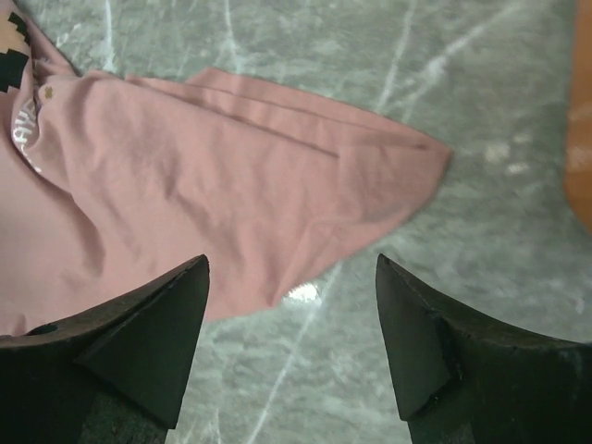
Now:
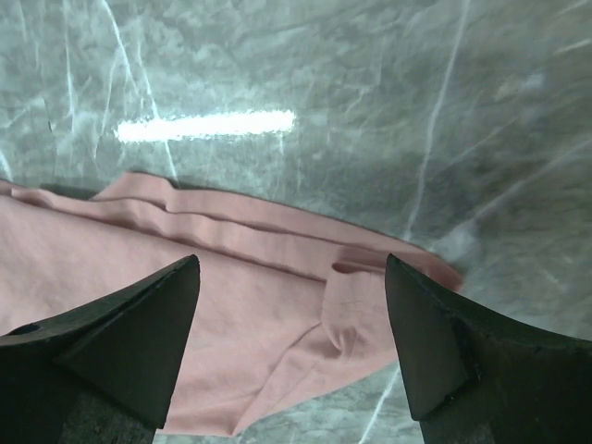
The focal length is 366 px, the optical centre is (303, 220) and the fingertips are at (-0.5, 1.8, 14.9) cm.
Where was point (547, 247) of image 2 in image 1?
[502, 79]
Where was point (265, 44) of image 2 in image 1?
out of view
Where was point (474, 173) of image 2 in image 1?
[446, 18]
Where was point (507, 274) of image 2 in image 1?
[470, 103]
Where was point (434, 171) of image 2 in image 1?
[417, 17]
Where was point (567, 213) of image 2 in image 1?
[518, 51]
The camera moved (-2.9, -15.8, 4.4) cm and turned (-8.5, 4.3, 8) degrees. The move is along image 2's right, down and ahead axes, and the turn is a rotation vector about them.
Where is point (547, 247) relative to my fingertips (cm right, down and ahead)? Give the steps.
Same point in image 1: (502, 79)
Lens distortion: small
Corrected for the turn = (502, 79) rotated by (8.5, -4.3, -8) degrees = (455, -7)
Shift in y = -7 - 247 = -254 px
Pixels from centre = -7 - 220 = -227 px
Depth = (focal length * move down - pixels from centre * move ahead) / shift = (366 * (-15.8) - (-227) * 4.4) / (-254) = (-5782.8 - (-998.8)) / (-254) = -4784 / (-254) = 18.8 cm
Right of the camera ≈ 12.7 cm
Down from the camera ≈ 1.4 cm
From the fingertips = (right, down, depth) - fingertips = (12.7, 1.4, 18.8) - (-0.5, 1.8, 14.9) = (13.2, -0.4, 3.9) cm
Between the fingers? no
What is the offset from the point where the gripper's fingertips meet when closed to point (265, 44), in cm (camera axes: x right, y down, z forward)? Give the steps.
Same point in image 1: out of view, so can't triangulate
Depth ≈ 17.9 cm
Right of the camera = (x - centre x) * depth / focal length = (265 - 303) * 17.9 / 366 = -1.9 cm
Down from the camera = (y - centre y) * depth / focal length = (44 - 220) * 17.9 / 366 = -8.6 cm
From the fingertips = (right, down, depth) - fingertips = (-1.9, -8.6, 17.9) - (-0.5, 1.8, 14.9) = (-1.4, -10.4, 3.0) cm
Between the fingers? no
